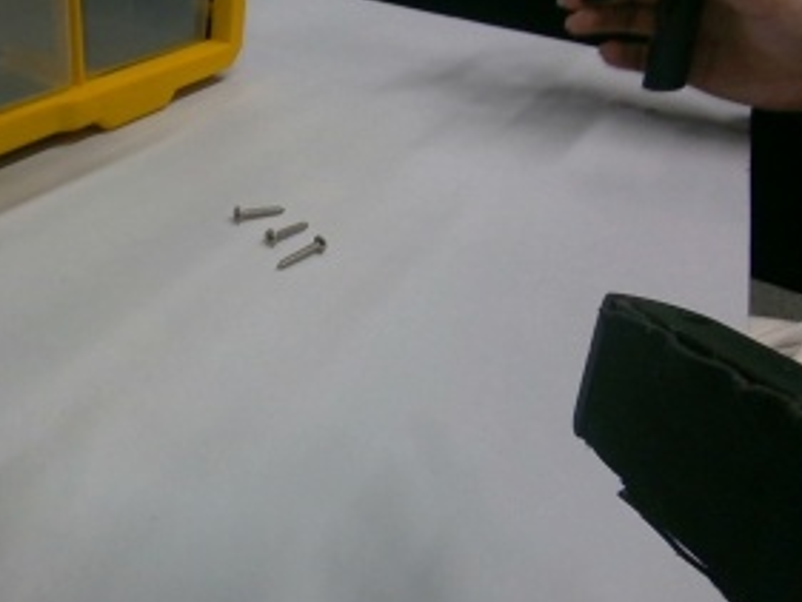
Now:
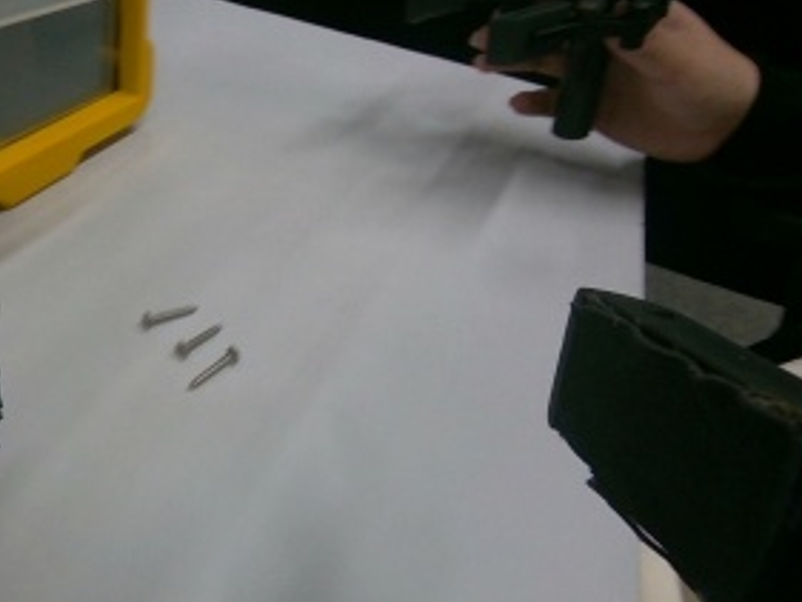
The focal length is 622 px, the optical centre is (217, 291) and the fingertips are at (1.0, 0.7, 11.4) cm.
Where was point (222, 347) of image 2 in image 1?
[310, 237]
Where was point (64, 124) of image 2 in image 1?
[161, 60]
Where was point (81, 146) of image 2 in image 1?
[175, 85]
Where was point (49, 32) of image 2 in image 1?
out of view
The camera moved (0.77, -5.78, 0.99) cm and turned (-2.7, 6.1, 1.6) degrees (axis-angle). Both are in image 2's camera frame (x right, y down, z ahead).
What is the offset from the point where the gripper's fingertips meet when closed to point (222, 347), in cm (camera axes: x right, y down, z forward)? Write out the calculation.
Match in image 1: (310, 237)
Lens distortion: small
Corrected for the turn = (310, 237) rotated by (2.7, -6.1, -1.6) degrees = (241, 206)
Disparity in y = 206 − 347 = -141 px
Pixels from centre = 206 − 291 = -85 px
Depth = (focal length × move down − pixels from centre × move ahead) ÷ disparity = (622 × (-5.78) − (-85) × 0.99) ÷ (-141) = (-3595.16 − (-84.15)) ÷ (-141) = -3511.01 ÷ (-141) = 24.9 cm
Right of the camera = (x − centre x) × depth ÷ focal length = (222 − 217) × 24.9 ÷ 622 = 0.2 cm
Down from the camera = (y − centre y) × depth ÷ focal length = (347 − 291) × 24.9 ÷ 622 = 2.2 cm
From the fingertips = (right, down, depth) − fingertips = (0.2, 2.2, 24.9) − (1.0, 0.7, 11.4) = (-0.8, 1.5, 13.5) cm
Between the fingers? no
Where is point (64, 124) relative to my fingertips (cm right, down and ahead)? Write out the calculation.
Match in image 1: (161, 60)
Lens distortion: small
Corrected for the turn = (161, 60) rotated by (2.7, -6.1, -1.6) degrees = (84, 25)
Disparity in y = 25 − 124 = -99 px
Pixels from centre = 25 − 291 = -266 px
Depth = (focal length × move down − pixels from centre × move ahead) ÷ disparity = (622 × (-5.78) − (-266) × 0.99) ÷ (-99) = (-3595.16 − (-263.34)) ÷ (-99) = -3331.82 ÷ (-99) = 33.7 cm
Right of the camera = (x − centre x) × depth ÷ focal length = (64 − 217) × 33.7 ÷ 622 = -8.3 cm
Down from the camera = (y − centre y) × depth ÷ focal length = (124 − 291) × 33.7 ÷ 622 = -9.0 cm
From the fingertips = (right, down, depth) − fingertips = (-8.3, -9.0, 33.7) − (1.0, 0.7, 11.4) = (-9.3, -9.7, 22.3) cm
Between the fingers? no
